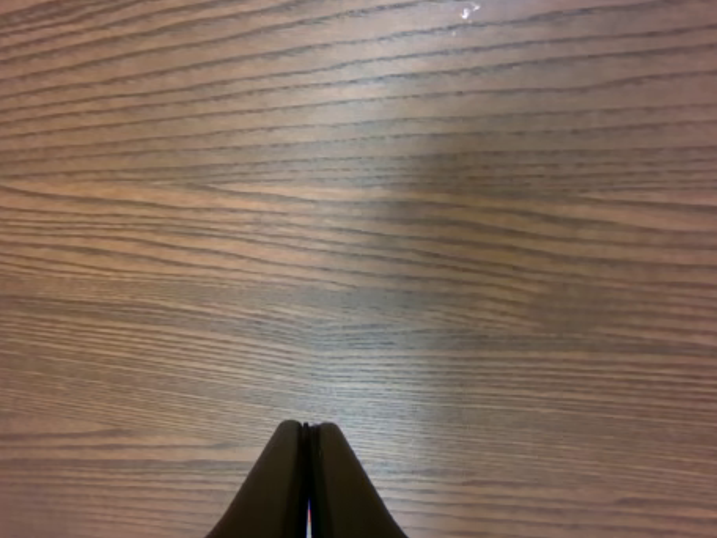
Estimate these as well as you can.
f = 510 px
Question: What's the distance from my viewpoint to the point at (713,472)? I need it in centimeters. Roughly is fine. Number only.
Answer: 28

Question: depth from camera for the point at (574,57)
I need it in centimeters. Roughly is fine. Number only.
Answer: 23

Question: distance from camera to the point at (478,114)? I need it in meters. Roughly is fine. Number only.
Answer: 0.24

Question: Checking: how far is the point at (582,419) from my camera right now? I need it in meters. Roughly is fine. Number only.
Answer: 0.28

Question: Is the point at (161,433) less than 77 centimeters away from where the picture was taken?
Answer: Yes

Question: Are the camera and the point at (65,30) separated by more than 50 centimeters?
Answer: No

